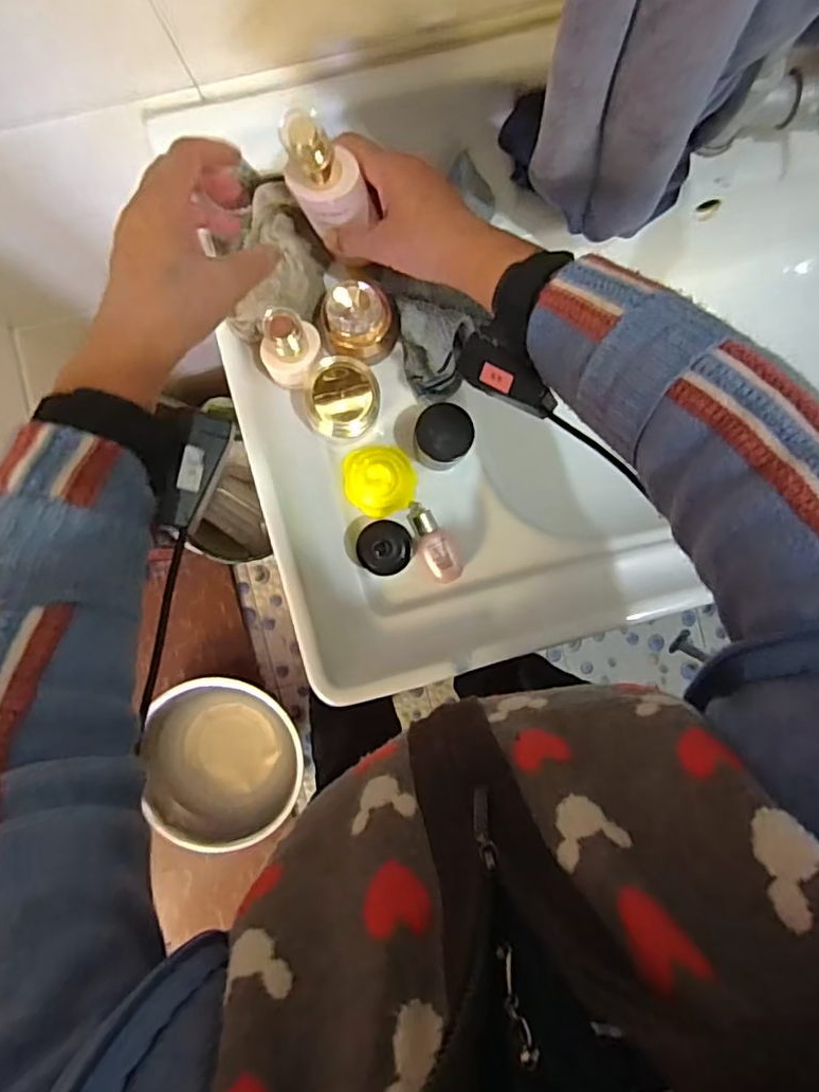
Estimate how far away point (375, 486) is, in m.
0.547
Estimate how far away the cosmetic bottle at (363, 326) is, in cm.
52.6
